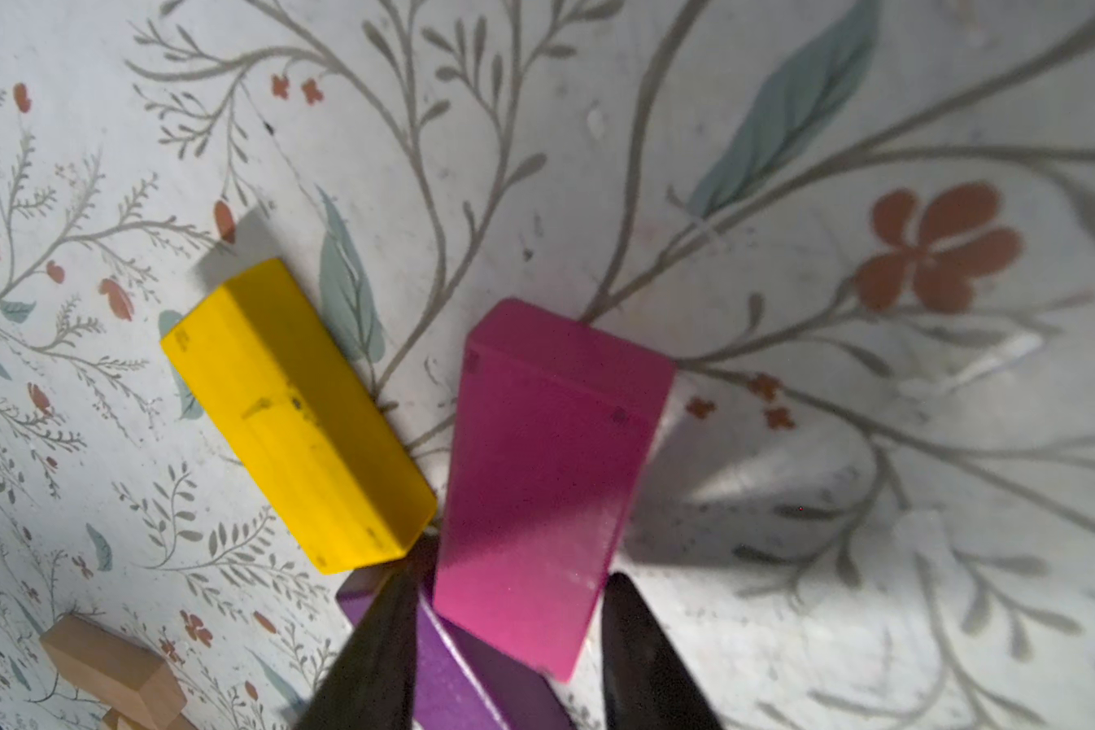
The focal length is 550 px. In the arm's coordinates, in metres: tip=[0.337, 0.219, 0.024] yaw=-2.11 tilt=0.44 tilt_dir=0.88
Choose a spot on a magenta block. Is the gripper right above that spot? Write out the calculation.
Magenta block: pixel (561, 401)
Spot straight below the gripper: (515, 604)
Offset right in the picture ≈ 0.007 m
Offset up in the picture ≈ 0.040 m
Picture right, in the arm's axes = (cos(yaw), sin(yaw)) = (cos(-2.11), sin(-2.11)) = (-0.513, -0.858)
Picture up, in the arm's axes = (-sin(yaw), cos(yaw)) = (0.858, -0.513)
Move = offset right × picture right + offset up × picture up = 0.007 × (-0.513, -0.858) + 0.040 × (0.858, -0.513) = (0.031, -0.027) m
New position = tip + move = (0.337, 0.219) + (0.031, -0.027) = (0.368, 0.192) m
Length of the move = √(0.031² + (-0.027)²) = 0.041 m
Lined up (within 0.02 m)? 0.041 ≥ 0.02, so no
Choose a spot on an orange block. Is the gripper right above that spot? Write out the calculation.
Orange block: pixel (100, 662)
Spot straight below the gripper: (515, 604)
Offset right in the picture ≈ -0.196 m
Offset up in the picture ≈ -0.143 m
Picture right, in the arm's axes = (cos(yaw), sin(yaw)) = (cos(-2.11), sin(-2.11)) = (-0.513, -0.858)
Picture up, in the arm's axes = (-sin(yaw), cos(yaw)) = (0.858, -0.513)
Move = offset right × picture right + offset up × picture up = -0.196 × (-0.513, -0.858) + (-0.143) × (0.858, -0.513) = (-0.022, 0.242) m
New position = tip + move = (0.337, 0.219) + (-0.022, 0.242) = (0.315, 0.461) m
Length of the move = √((-0.022)² + 0.242²) = 0.243 m
Lined up (within 0.02 m)? 0.243 ≥ 0.02, so no
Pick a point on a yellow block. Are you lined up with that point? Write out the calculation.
Yellow block: pixel (252, 351)
Spot straight below the gripper: (515, 604)
Offset right in the picture ≈ -0.052 m
Offset up in the picture ≈ 0.035 m
Picture right, in the arm's axes = (cos(yaw), sin(yaw)) = (cos(-2.11), sin(-2.11)) = (-0.513, -0.858)
Picture up, in the arm's axes = (-sin(yaw), cos(yaw)) = (0.858, -0.513)
Move = offset right × picture right + offset up × picture up = -0.052 × (-0.513, -0.858) + 0.035 × (0.858, -0.513) = (0.057, 0.027) m
New position = tip + move = (0.337, 0.219) + (0.057, 0.027) = (0.394, 0.246) m
Length of the move = √(0.057² + 0.027²) = 0.063 m
Lined up (within 0.02 m)? 0.063 ≥ 0.02, so no
